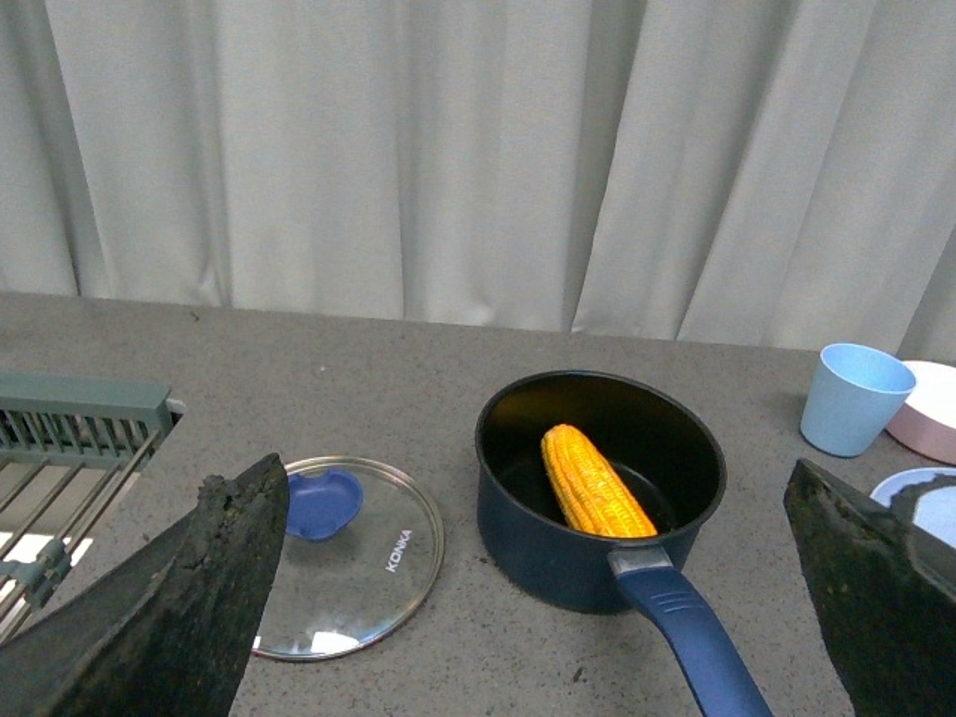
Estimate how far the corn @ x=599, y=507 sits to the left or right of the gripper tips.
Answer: The lateral shift required before the jaws line up with the corn @ x=599, y=507 is 7.1 centimeters right.
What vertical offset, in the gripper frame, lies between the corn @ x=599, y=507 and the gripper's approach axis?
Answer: The gripper's vertical error to the corn @ x=599, y=507, expressed in its own frame, is 21.1 centimeters down.
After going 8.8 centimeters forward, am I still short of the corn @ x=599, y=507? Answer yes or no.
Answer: yes
